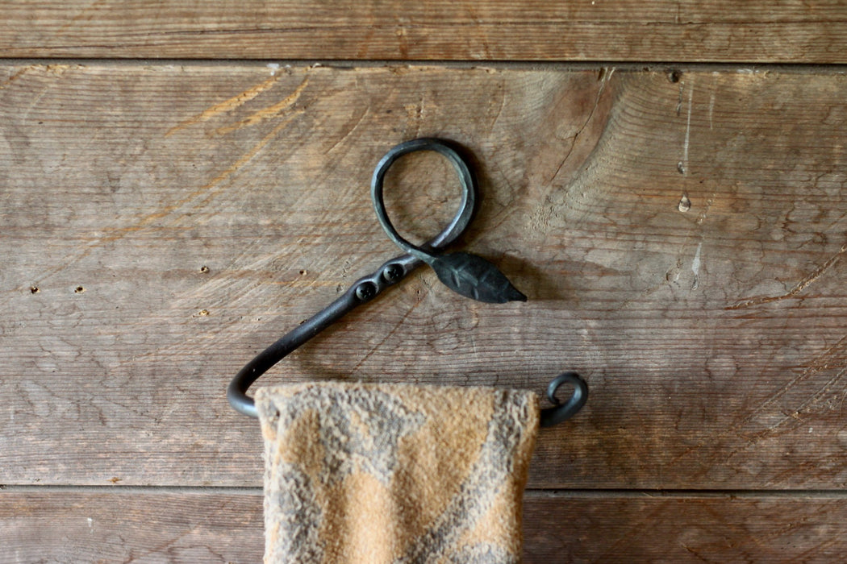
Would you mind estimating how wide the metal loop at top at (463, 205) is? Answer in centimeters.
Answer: 5.7 cm.
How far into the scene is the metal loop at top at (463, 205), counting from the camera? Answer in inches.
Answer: 16.5 in.
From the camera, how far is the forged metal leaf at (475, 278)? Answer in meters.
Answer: 0.412 m.
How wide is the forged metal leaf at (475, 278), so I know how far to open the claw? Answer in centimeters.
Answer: 2.2 cm.
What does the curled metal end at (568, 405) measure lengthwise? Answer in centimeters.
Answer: 3.1 cm.
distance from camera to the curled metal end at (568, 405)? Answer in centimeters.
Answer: 39.9 cm.
